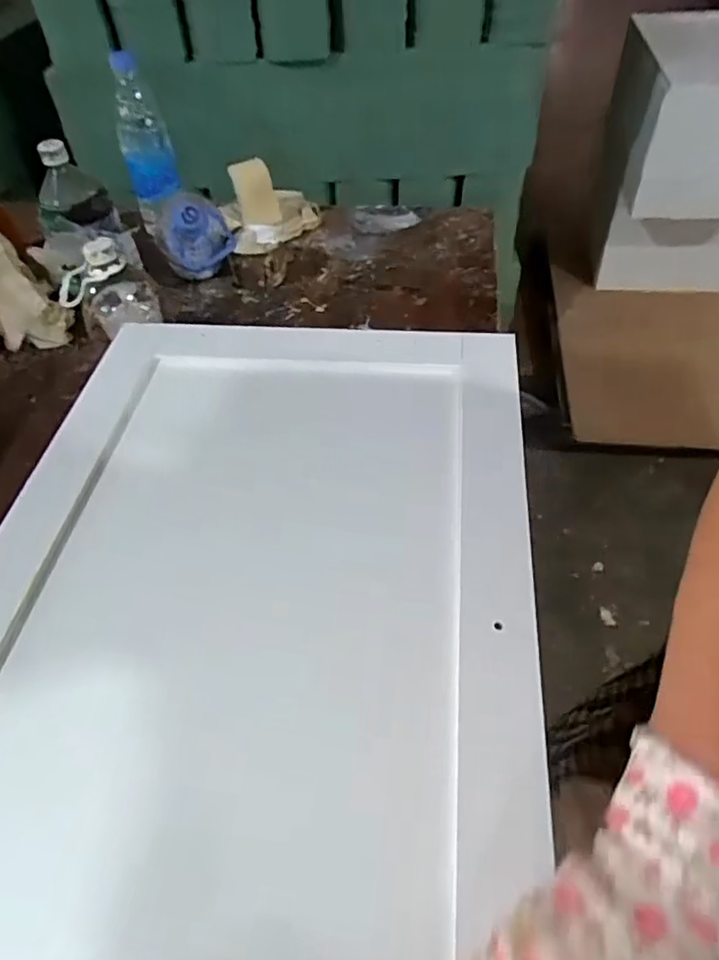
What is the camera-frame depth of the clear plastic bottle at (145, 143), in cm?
78.6
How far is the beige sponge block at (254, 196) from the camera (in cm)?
84.3
